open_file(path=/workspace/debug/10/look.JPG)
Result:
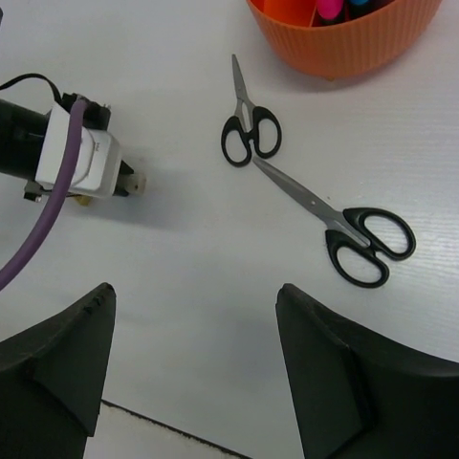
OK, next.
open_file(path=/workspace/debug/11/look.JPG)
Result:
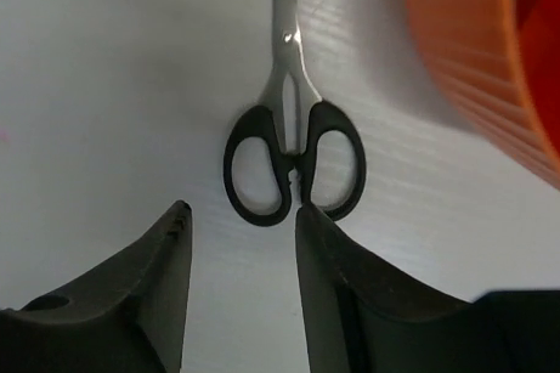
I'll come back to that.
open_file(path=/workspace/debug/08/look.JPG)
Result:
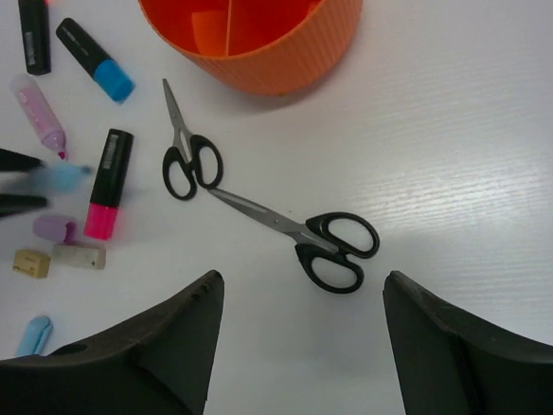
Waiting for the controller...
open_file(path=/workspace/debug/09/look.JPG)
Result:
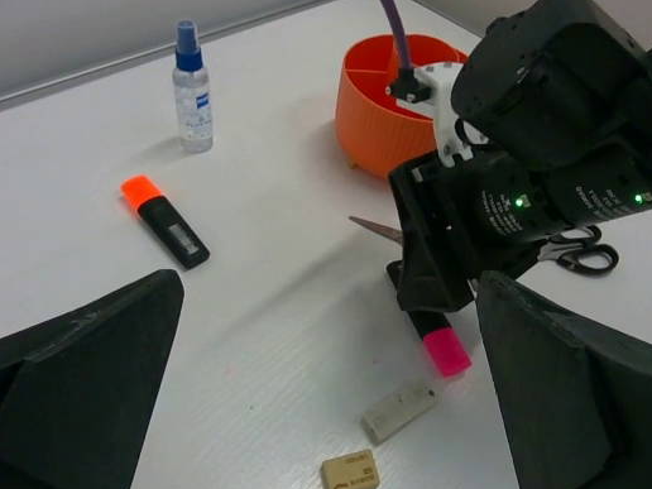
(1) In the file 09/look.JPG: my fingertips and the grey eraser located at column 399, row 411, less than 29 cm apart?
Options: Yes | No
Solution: Yes
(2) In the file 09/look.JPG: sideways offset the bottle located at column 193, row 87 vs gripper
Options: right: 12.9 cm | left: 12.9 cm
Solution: left: 12.9 cm
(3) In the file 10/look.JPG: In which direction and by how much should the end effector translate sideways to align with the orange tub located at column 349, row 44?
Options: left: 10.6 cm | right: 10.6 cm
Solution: right: 10.6 cm
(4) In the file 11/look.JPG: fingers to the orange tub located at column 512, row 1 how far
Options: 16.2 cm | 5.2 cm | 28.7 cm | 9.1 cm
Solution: 9.1 cm
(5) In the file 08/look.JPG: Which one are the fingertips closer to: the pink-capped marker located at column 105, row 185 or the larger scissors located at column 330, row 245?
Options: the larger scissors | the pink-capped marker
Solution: the larger scissors
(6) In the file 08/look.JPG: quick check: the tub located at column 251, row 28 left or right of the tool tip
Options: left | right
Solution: left
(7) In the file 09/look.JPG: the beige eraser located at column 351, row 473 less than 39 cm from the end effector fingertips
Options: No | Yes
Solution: Yes
